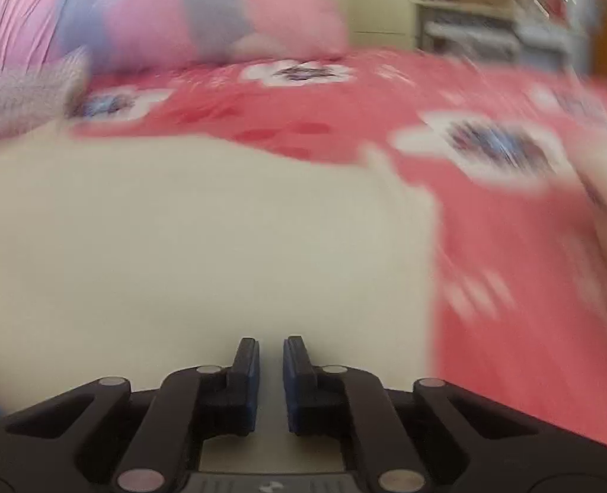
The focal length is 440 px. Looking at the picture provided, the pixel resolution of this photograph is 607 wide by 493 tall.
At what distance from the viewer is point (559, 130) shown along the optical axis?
1.843ft

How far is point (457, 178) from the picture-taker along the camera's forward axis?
0.40 meters

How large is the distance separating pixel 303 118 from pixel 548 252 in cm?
40.3

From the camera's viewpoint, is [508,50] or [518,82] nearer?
[518,82]

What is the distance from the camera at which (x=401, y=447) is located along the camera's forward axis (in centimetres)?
6.7

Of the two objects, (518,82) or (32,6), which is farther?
(518,82)

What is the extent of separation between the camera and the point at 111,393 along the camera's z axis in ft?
0.26

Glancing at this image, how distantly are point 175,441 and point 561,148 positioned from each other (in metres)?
0.57

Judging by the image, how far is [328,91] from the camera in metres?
0.75

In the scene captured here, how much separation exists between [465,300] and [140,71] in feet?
2.92

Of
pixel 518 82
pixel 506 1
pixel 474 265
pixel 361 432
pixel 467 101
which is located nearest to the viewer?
pixel 361 432

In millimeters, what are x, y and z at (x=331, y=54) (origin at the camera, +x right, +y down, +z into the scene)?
(72, -457, 992)

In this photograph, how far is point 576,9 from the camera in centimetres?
172.5

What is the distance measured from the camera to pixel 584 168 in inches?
10.16

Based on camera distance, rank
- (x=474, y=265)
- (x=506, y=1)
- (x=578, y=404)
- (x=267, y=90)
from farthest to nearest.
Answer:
(x=506, y=1)
(x=267, y=90)
(x=474, y=265)
(x=578, y=404)

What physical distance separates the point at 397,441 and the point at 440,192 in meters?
0.33

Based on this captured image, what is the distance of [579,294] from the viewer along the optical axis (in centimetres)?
23.6

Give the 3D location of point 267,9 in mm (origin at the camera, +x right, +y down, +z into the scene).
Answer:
(-70, -510, 860)

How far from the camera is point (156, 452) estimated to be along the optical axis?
62mm

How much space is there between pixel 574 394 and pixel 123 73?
39.07 inches

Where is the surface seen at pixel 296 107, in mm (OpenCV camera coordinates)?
(-9, -212, 659)

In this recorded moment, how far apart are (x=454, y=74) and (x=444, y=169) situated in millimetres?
610

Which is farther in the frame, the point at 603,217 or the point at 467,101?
the point at 467,101
